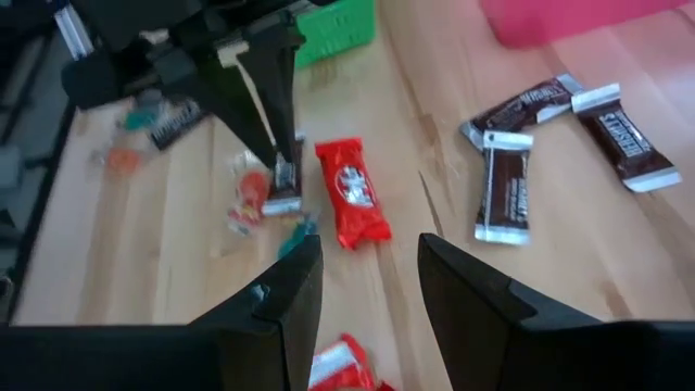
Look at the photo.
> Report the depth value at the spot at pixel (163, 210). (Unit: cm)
The camera is 31.2 cm from the spot at pixel (163, 210).
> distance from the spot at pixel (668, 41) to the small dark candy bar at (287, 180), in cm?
It comes to 30.2 cm.
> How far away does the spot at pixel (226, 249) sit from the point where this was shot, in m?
The camera is 0.277 m from the spot at pixel (226, 249).
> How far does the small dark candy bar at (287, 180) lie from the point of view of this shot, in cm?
Estimated at 27.8 cm.
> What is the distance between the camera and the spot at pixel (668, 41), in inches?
The spot at pixel (668, 41) sits about 10.2 in away.
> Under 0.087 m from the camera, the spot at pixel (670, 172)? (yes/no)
No.
